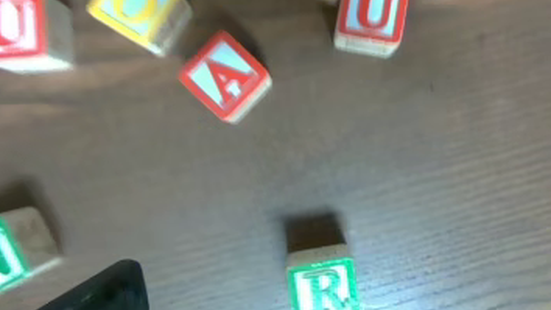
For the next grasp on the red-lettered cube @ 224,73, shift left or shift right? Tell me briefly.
Left, no doubt.
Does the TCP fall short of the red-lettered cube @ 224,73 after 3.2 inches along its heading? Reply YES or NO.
YES
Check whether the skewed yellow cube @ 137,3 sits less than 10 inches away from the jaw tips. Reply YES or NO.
YES
